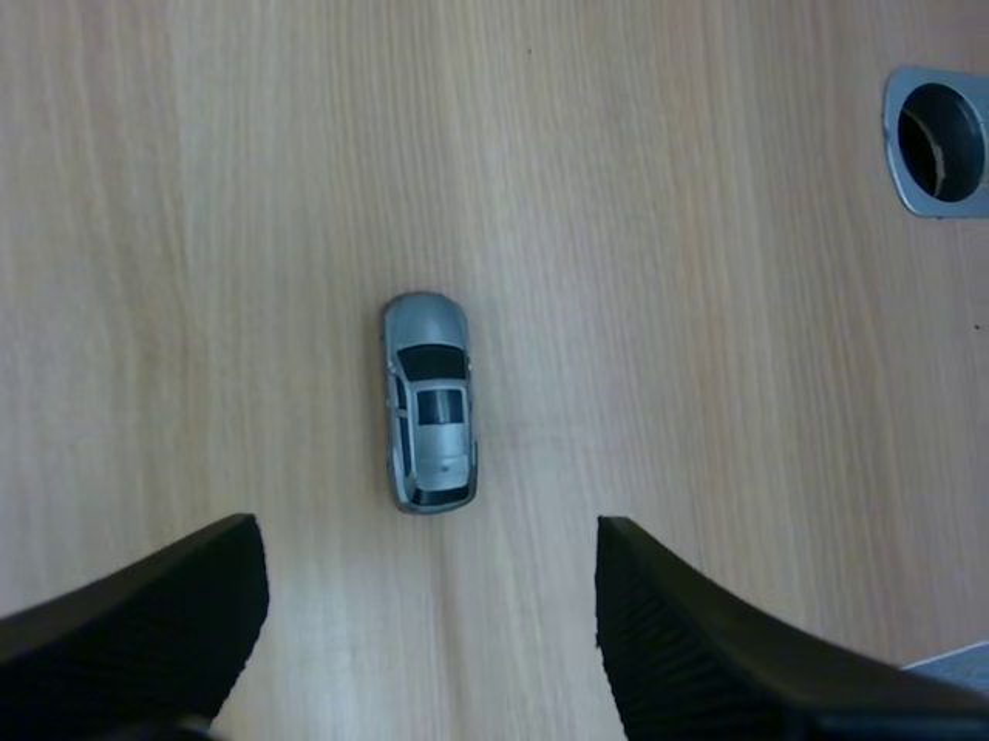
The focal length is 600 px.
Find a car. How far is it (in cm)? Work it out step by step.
Location: (424, 324)
Endpoints: (424, 293), (435, 512)
Apparent span = sqrt((435 - 424)**2 + (512 - 293)**2) = 219 px
Physical span ~ 6.7 cm
Distance from the camera = focal length * physical span / apparent span = 600 * 6.7 / 219 = 18.4 cm
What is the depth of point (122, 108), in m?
0.18
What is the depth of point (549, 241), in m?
0.21
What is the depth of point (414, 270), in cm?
20.0
